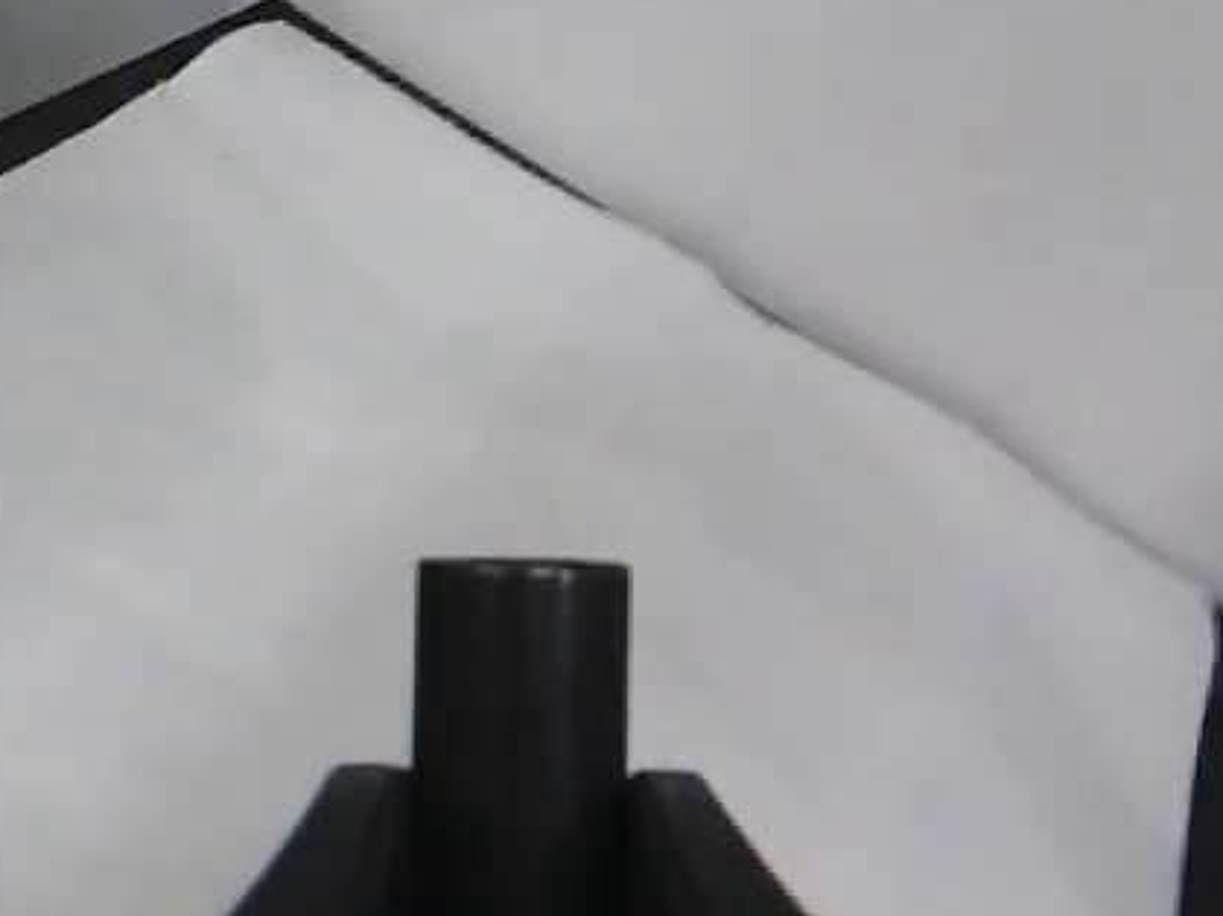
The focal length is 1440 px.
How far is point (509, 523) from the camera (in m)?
0.58
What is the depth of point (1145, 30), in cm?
60.3
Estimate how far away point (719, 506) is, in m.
0.64
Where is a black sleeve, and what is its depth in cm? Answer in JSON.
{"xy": [523, 657], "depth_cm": 10.9}
